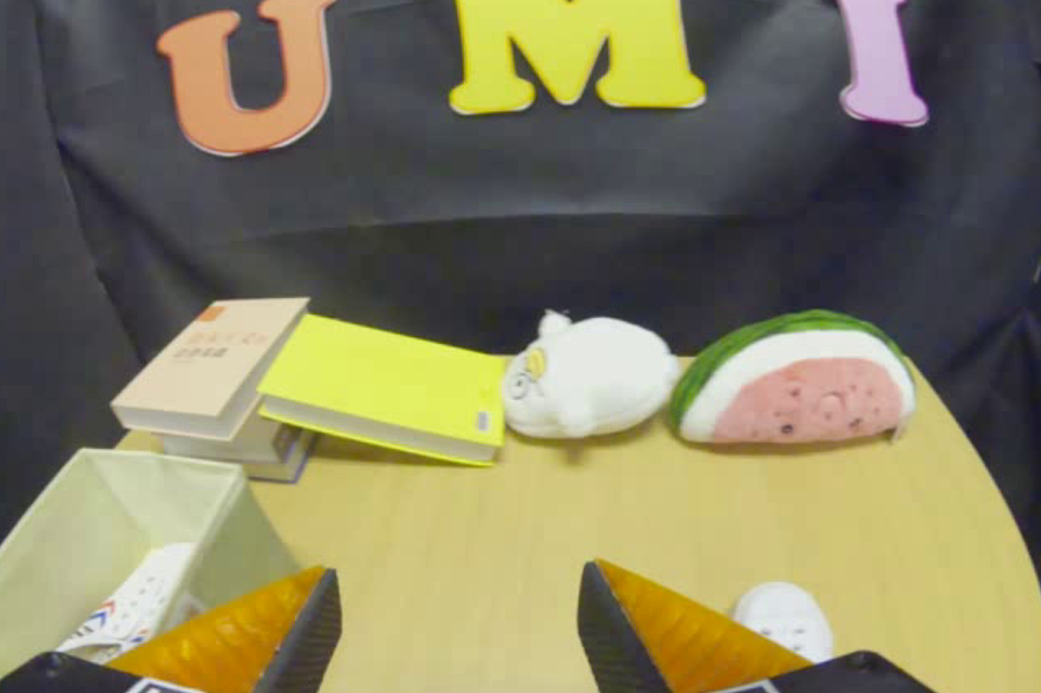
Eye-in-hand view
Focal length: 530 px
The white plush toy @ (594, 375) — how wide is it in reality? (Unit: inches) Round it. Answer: 7
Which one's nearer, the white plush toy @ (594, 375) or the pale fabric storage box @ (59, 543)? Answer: pale fabric storage box
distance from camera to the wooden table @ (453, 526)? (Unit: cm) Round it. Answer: 48
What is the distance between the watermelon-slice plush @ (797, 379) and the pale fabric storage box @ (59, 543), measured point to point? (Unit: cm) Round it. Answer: 71
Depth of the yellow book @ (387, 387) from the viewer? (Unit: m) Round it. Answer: 0.55
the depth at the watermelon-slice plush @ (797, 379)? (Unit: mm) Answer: 442
